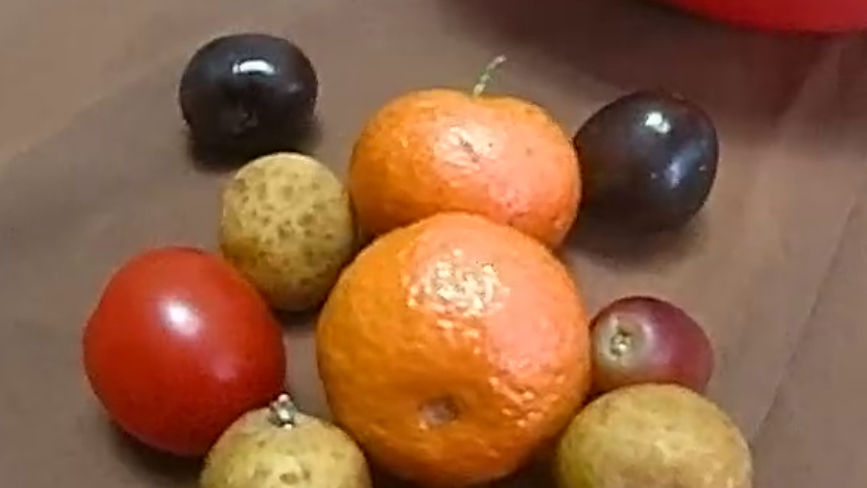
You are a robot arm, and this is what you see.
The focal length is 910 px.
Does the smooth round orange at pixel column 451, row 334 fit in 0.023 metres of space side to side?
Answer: No
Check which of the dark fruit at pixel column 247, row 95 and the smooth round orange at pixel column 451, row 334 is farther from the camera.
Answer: The dark fruit
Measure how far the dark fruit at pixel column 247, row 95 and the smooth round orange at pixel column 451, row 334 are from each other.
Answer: 8.3 centimetres
